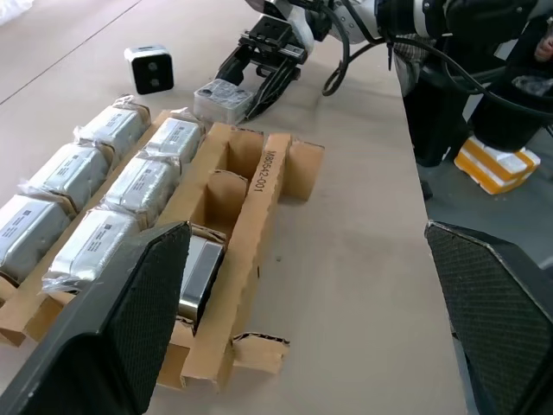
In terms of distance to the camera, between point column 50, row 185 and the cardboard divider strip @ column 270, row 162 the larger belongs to the cardboard divider strip @ column 270, row 162.
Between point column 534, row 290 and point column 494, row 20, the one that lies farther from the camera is point column 494, row 20.
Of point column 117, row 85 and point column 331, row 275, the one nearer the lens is point column 331, row 275.
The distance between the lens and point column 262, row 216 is 20.1 centimeters.
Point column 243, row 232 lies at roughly 19.2 centimeters from the camera.
